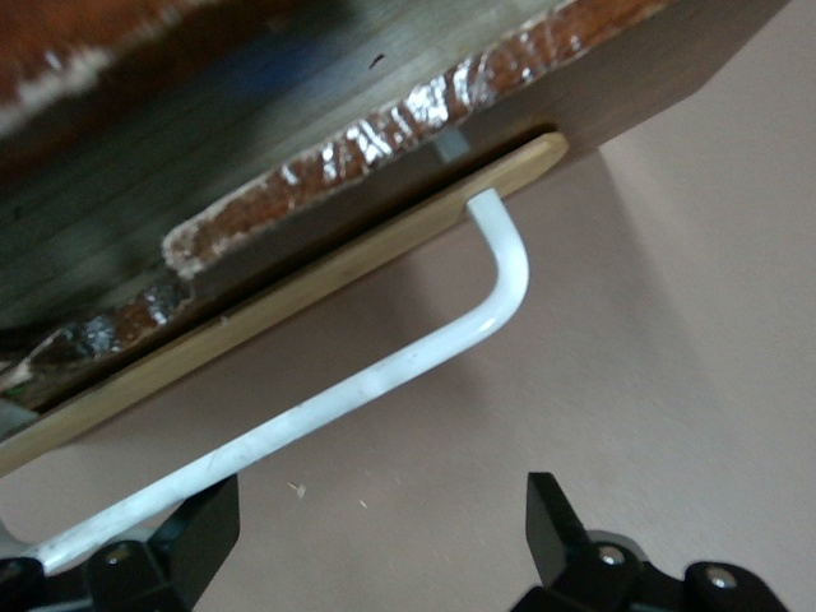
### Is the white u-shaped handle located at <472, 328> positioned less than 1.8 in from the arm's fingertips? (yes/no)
no

